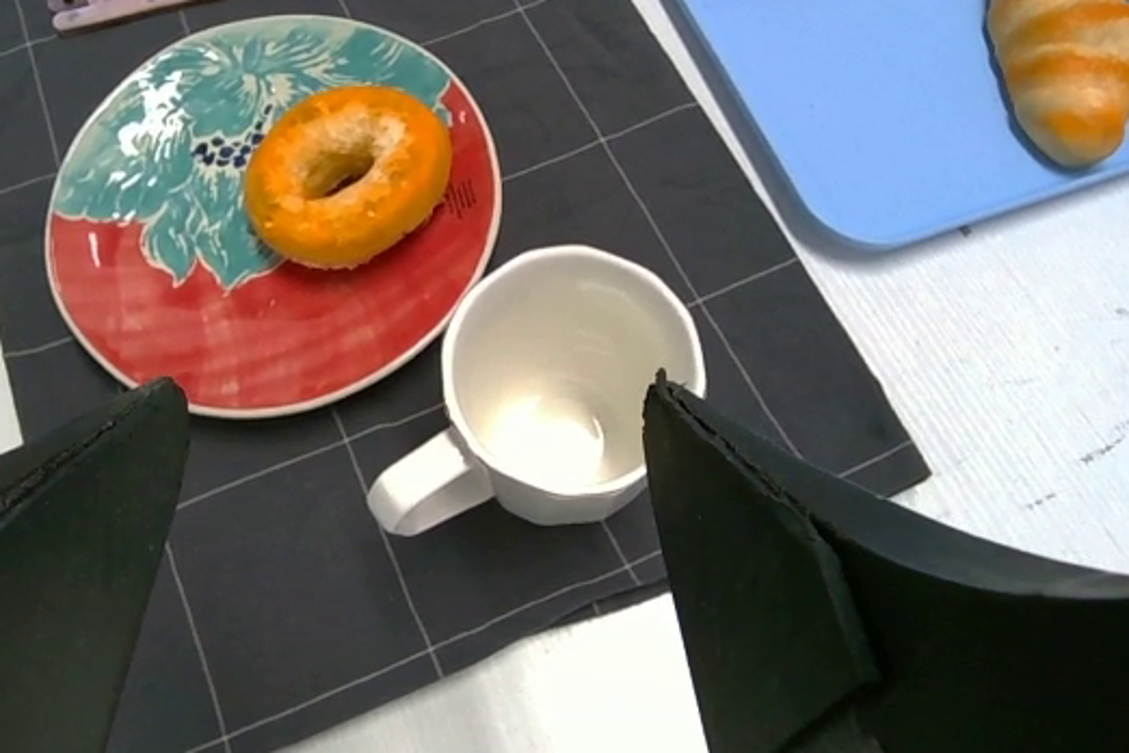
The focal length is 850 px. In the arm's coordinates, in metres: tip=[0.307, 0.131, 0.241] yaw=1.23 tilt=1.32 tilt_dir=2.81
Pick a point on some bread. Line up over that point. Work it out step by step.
Bread: pixel (347, 176)
Going straight down, the gripper lands at: (459, 572)
Error right in the image ≈ -0.051 m
Error up in the image ≈ 0.173 m
Image right, in the arm's axes = (cos(yaw), sin(yaw)) = (cos(1.23), sin(1.23)) = (0.334, 0.942)
Image up, in the arm's axes = (-sin(yaw), cos(yaw)) = (-0.942, 0.334)
Move = error right · image right + error up · image up = -0.051 · (0.334, 0.942) + 0.173 · (-0.942, 0.334) = (-0.180, 0.010) m
New position = tip + move = (0.307, 0.131) + (-0.180, 0.010) = (0.127, 0.141) m
Length of the move = √((-0.180)² + 0.010²) = 0.180 m
Lined up to begin with (within 0.02 m)? 0.180 ≥ 0.02, so no
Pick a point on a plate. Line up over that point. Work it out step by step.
Plate: pixel (191, 325)
Going straight down, the gripper lands at: (459, 572)
Error right in the image ≈ -0.125 m
Error up in the image ≈ 0.110 m
Image right, in the arm's axes = (cos(yaw), sin(yaw)) = (cos(1.23), sin(1.23)) = (0.334, 0.942)
Image up, in the arm's axes = (-sin(yaw), cos(yaw)) = (-0.942, 0.334)
Move = error right · image right + error up · image up = -0.125 · (0.334, 0.942) + 0.110 · (-0.942, 0.334) = (-0.145, -0.081) m
New position = tip + move = (0.307, 0.131) + (-0.145, -0.081) = (0.162, 0.050) m
Length of the move = √((-0.145)² + (-0.081)²) = 0.166 m
Lined up to begin with (within 0.02 m)? 0.166 ≥ 0.02, so no
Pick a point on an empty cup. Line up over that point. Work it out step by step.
Empty cup: pixel (567, 381)
Going straight down, the gripper lands at: (459, 572)
Error right in the image ≈ 0.045 m
Error up in the image ≈ 0.069 m
Image right, in the arm's axes = (cos(yaw), sin(yaw)) = (cos(1.23), sin(1.23)) = (0.334, 0.942)
Image up, in the arm's axes = (-sin(yaw), cos(yaw)) = (-0.942, 0.334)
Move = error right · image right + error up · image up = 0.045 · (0.334, 0.942) + 0.069 · (-0.942, 0.334) = (-0.050, 0.065) m
New position = tip + move = (0.307, 0.131) + (-0.050, 0.065) = (0.257, 0.196) m
Length of the move = √((-0.050)² + 0.065²) = 0.082 m
Lined up to begin with (within 0.02 m)? 0.082 ≥ 0.02, so no
